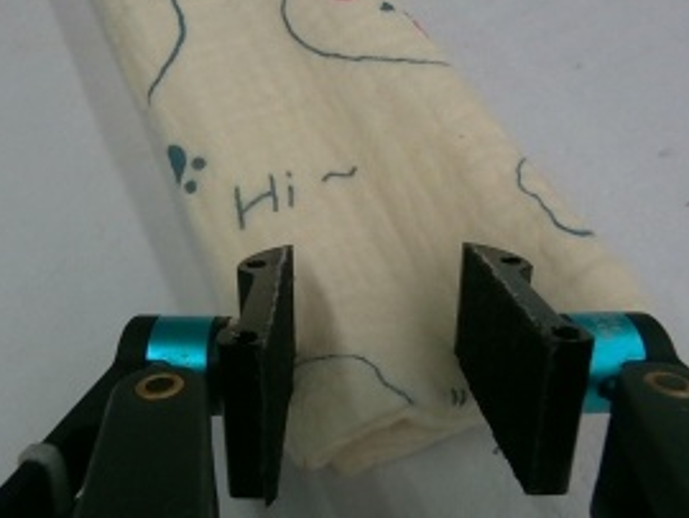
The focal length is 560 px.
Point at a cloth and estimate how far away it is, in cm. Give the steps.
Position in the image: (343, 156)
Opposite edges: (197, 231), (478, 104)
Span in pixels = sqrt((478 - 197)**2 + (231 - 104)**2) = 308 px
Physical span ~ 7.4 cm
Distance = focal length * physical span / span in pixels = 560 * 7.4 / 308 = 13.5 cm
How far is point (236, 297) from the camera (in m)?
0.105
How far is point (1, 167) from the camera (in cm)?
14.8
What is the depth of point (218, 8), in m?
0.168
